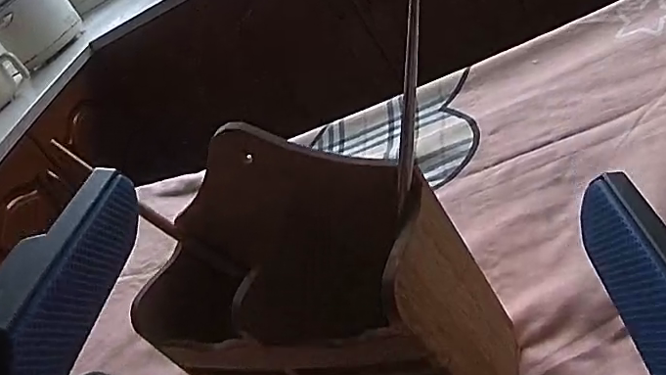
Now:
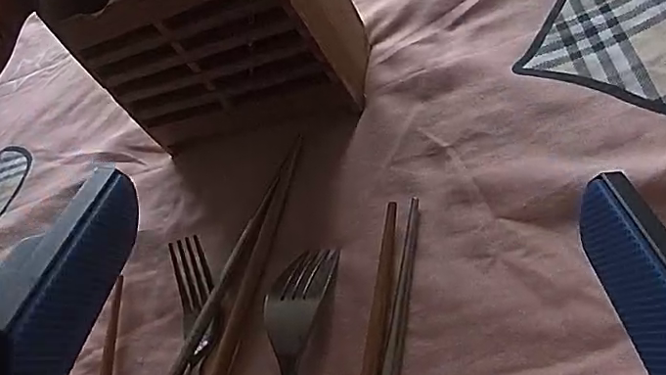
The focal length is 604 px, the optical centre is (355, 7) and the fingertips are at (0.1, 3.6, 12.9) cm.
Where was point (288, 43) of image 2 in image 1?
out of view
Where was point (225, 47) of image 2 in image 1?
out of view
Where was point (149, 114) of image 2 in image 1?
out of view
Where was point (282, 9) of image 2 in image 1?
out of view
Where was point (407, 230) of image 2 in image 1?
out of view
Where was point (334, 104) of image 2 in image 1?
out of view
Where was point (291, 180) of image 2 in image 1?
out of view
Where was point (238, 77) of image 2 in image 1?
out of view
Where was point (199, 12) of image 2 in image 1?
[338, 370]
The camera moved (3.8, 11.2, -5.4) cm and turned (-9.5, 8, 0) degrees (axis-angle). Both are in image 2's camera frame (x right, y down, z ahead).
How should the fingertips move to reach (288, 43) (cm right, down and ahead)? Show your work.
In image 1: out of view, so can't triangulate
Depth by eye ≈ 30.1 cm
Right of the camera = (x - centre x) × depth / focal length = (288 - 355) × 30.1 / 604 = -3.3 cm
Down from the camera = (y - centre y) × depth / focal length = (43 - 7) × 30.1 / 604 = 1.8 cm
Offset = (right, down, depth) - fingertips = (-3.3, 1.8, 30.1) - (0.1, 3.6, 12.9) = (-3.4, -1.8, 17.2) cm
If I closed now, would that point be between the fingertips? no
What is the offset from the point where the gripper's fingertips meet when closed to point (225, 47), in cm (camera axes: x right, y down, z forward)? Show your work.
In image 1: out of view, so can't triangulate
Depth by eye ≈ 30.6 cm
Right of the camera = (x - centre x) × depth / focal length = (225 - 355) × 30.6 / 604 = -6.6 cm
Down from the camera = (y - centre y) × depth / focal length = (47 - 7) × 30.6 / 604 = 2.0 cm
Offset = (right, down, depth) - fingertips = (-6.6, 2.0, 30.6) - (0.1, 3.6, 12.9) = (-6.7, -1.6, 17.7) cm
If I closed now, would that point be between the fingertips? no
